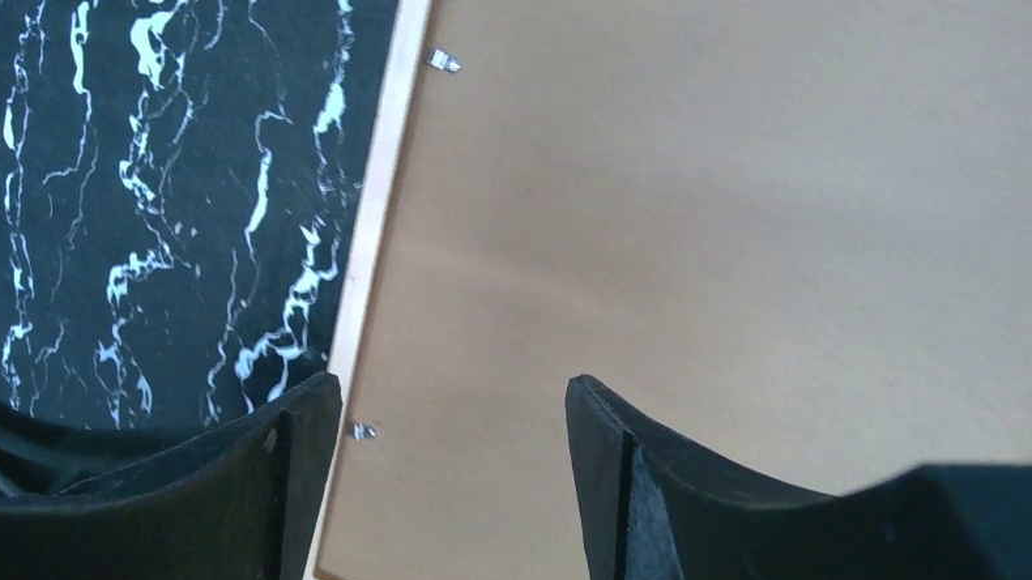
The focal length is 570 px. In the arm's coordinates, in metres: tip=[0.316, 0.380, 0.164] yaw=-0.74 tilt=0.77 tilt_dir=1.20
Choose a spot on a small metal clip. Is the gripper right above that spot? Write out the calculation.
Small metal clip: at (442, 59)
Where the gripper would land: (552, 311)
Error right in the image ≈ -0.055 m
Error up in the image ≈ 0.121 m
Image right, in the arm's axes = (cos(yaw), sin(yaw)) = (cos(-0.74), sin(-0.74)) = (0.738, -0.674)
Image up, in the arm's axes = (-sin(yaw), cos(yaw)) = (0.674, 0.738)
Move = error right × image right + error up × image up = -0.055 × (0.738, -0.674) + 0.121 × (0.674, 0.738) = (0.041, 0.126) m
Target = tip + move = (0.316, 0.380) + (0.041, 0.126) = (0.357, 0.506) m
Distance to move = √(0.041² + 0.126²) = 0.133 m
Lined up (within 0.02 m)? 0.133 ≥ 0.02, so no
